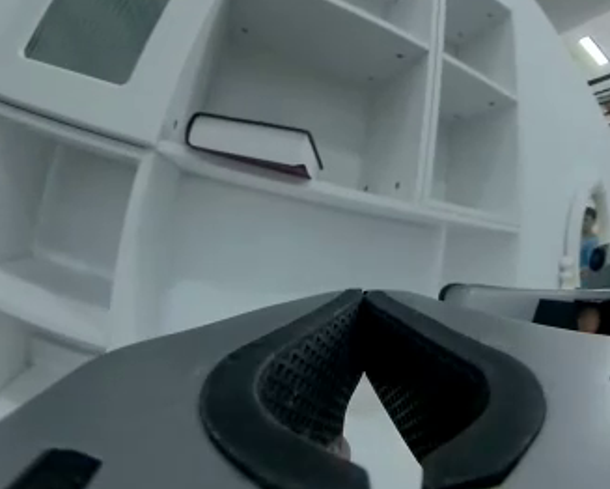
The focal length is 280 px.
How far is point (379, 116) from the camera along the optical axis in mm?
577

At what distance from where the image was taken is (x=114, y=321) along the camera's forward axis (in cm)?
35.9

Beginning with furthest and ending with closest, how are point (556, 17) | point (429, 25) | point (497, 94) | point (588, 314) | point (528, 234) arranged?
point (556, 17), point (528, 234), point (497, 94), point (429, 25), point (588, 314)

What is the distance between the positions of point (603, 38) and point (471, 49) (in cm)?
496.0

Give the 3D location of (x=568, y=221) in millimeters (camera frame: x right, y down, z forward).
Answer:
(1176, -21, 972)

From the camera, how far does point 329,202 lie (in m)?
0.543

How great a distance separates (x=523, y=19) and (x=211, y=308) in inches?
65.74

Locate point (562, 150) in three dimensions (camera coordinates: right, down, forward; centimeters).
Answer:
(117.0, -35.2, 91.9)

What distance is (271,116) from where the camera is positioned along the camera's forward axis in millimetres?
585

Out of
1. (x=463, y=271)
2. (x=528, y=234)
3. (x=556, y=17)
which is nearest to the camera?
(x=463, y=271)

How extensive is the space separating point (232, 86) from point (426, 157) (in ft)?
1.440

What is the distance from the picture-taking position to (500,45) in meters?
0.511

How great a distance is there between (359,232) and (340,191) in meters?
0.296

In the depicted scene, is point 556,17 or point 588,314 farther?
point 556,17

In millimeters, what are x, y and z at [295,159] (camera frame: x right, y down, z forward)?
(-13, -97, 320)

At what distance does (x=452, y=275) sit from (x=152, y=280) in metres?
0.696

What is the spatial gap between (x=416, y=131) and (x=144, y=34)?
45.9 cm

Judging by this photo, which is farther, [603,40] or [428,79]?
[603,40]

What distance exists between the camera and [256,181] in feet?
1.504

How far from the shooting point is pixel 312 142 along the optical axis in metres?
0.349

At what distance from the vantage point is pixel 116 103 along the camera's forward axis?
11.66 inches

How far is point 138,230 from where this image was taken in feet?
1.172

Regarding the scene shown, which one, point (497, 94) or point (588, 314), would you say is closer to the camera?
point (588, 314)
